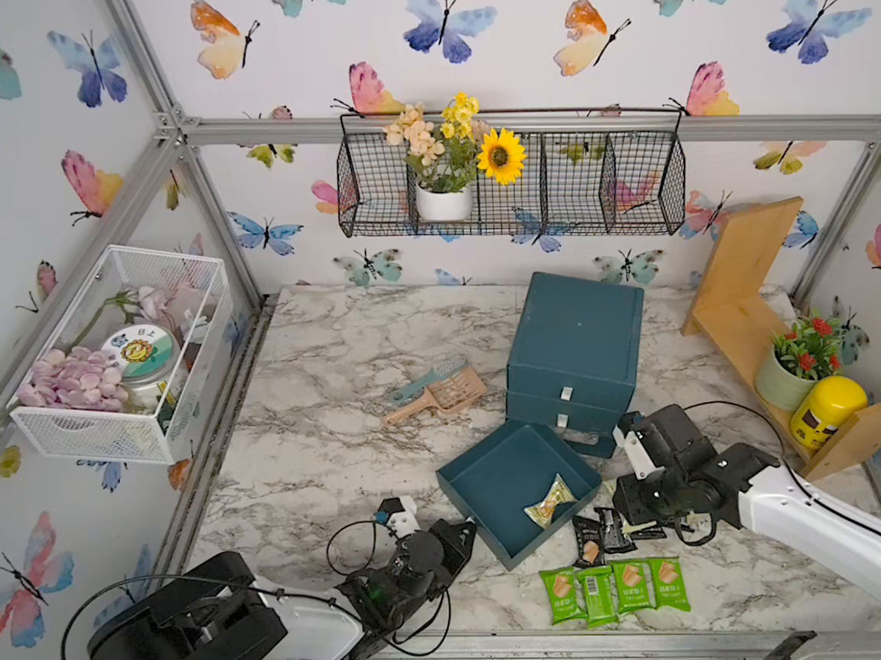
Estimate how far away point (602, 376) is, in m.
0.820
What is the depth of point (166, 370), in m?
0.661
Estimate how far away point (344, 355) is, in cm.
112.8
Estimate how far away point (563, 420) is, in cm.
89.9
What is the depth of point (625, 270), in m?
1.229
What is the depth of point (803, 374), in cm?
87.5
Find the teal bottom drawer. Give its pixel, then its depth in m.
(497, 483), 0.950 m
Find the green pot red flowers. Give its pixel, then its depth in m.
(808, 351), 0.883 m
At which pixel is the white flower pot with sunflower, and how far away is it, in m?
(447, 154), 0.878 m
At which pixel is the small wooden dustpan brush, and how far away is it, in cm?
(452, 387), 108.2 cm
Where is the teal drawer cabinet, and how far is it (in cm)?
(572, 358), 83.9 cm
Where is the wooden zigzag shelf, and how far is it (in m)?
(729, 319), 1.104 m
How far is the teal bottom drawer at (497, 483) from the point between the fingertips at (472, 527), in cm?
9.4
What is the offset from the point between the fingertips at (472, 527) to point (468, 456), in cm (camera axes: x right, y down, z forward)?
-0.8, -10.2, 4.4
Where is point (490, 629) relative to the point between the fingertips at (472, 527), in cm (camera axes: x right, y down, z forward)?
2.8, 12.8, -6.0
